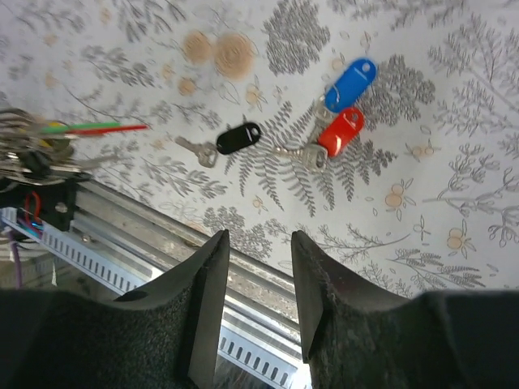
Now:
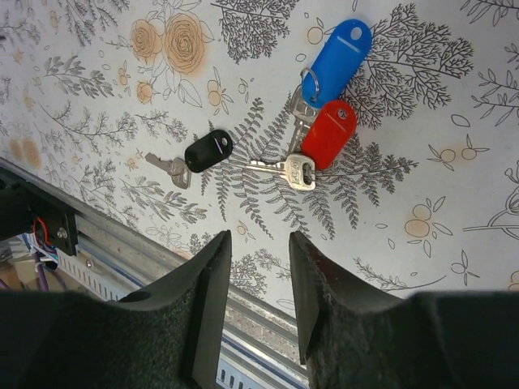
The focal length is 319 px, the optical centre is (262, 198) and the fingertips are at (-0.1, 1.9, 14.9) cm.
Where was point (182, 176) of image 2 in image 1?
[209, 157]
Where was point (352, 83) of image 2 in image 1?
[359, 99]
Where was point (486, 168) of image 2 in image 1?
[438, 160]
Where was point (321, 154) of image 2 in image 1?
[333, 145]
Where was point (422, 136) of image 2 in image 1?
[402, 138]
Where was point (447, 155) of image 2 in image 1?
[416, 151]
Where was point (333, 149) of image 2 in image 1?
[343, 142]
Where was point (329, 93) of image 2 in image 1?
[344, 104]
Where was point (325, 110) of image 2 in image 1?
[342, 114]
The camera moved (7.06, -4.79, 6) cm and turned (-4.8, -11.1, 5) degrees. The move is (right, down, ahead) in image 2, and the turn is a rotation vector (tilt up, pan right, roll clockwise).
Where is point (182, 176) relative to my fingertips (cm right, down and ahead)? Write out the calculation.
Match in image 1: (209, 157)
Lens distortion: small
Without the rotation = (209, 157) rotated by (4.8, 11.1, -5) degrees = (266, 132)
Parallax in x = 266 − 182 = 84 px
Pixels from centre = 266 − 262 = 4 px
Depth = (focal length × move right − pixels from centre × move ahead) ÷ parallax = (319 × 7.06 − 4 × 6) ÷ 84 = (2252.14 − 24) ÷ 84 = 2228.14 ÷ 84 = 26.5 cm
Right of the camera = (x − centre x) × depth ÷ focal length = (182 − 262) × 26.5 ÷ 319 = -6.6 cm
Down from the camera = (y − centre y) × depth ÷ focal length = (176 − 198) × 26.5 ÷ 319 = -1.8 cm
Offset = (right, down, depth) − fingertips = (-6.6, -1.8, 26.5) − (-0.1, 1.9, 14.9) = (-6.5, -3.7, 11.6) cm
Between the fingers? no
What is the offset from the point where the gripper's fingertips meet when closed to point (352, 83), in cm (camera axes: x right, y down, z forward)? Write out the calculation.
Match in image 1: (359, 99)
Lens distortion: small
Without the rotation = (359, 99) rotated by (4.8, 11.1, -5) degrees = (425, 47)
Parallax in x = 425 − 352 = 73 px
Pixels from centre = 425 − 262 = 163 px
Depth = (focal length × move right − pixels from centre × move ahead) ÷ parallax = (319 × 7.06 − 163 × 6) ÷ 73 = (2252.14 − 978) ÷ 73 = 1274.14 ÷ 73 = 17.5 cm
Right of the camera = (x − centre x) × depth ÷ focal length = (352 − 262) × 17.5 ÷ 319 = 4.9 cm
Down from the camera = (y − centre y) × depth ÷ focal length = (83 − 198) × 17.5 ÷ 319 = -6.3 cm
Offset = (right, down, depth) − fingertips = (4.9, -6.3, 17.5) − (-0.1, 1.9, 14.9) = (5.0, -8.2, 2.6) cm
Between the fingers? no
